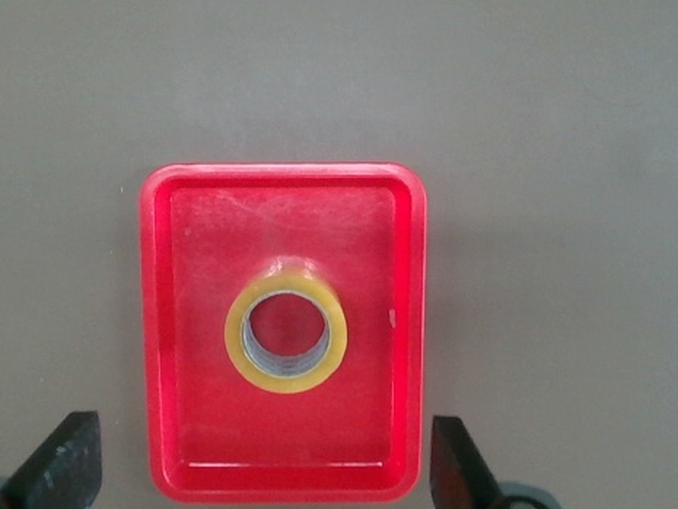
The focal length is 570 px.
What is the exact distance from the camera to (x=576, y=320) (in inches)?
22.82

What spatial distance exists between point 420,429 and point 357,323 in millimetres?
120

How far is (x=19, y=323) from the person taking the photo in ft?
1.808

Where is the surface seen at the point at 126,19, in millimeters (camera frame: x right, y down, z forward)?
(-201, -221, 508)

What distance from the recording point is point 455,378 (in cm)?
58.4

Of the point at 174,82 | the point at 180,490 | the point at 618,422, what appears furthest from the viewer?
the point at 618,422

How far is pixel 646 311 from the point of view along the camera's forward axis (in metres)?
0.582

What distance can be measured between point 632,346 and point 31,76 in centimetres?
64.8

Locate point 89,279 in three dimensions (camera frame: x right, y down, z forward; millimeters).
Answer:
(-248, 25, 548)

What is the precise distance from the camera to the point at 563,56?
536 mm

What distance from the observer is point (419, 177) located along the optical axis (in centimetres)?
54.7

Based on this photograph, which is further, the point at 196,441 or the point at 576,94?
the point at 196,441

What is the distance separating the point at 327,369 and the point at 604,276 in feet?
0.954

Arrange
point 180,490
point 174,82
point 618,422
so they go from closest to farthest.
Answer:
point 174,82 < point 180,490 < point 618,422

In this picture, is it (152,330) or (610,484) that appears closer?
(152,330)

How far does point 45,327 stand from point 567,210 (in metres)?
0.530

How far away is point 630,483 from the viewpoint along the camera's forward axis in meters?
0.612

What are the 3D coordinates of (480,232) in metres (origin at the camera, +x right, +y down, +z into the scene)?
(0.138, -0.022, 0.560)

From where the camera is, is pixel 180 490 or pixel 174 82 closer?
pixel 174 82

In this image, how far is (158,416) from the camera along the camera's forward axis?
546mm

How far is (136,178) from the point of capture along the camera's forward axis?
0.534 metres

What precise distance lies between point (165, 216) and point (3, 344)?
216mm

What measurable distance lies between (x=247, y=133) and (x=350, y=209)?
123 mm
